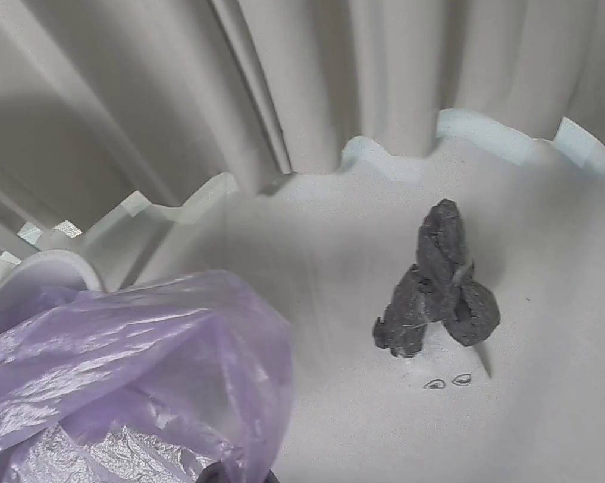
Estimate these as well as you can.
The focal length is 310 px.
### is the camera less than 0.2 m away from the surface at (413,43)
No

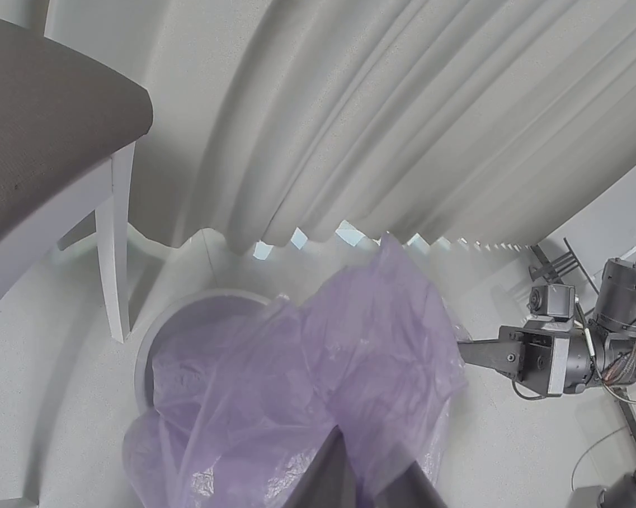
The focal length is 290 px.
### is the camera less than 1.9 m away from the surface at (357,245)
Yes

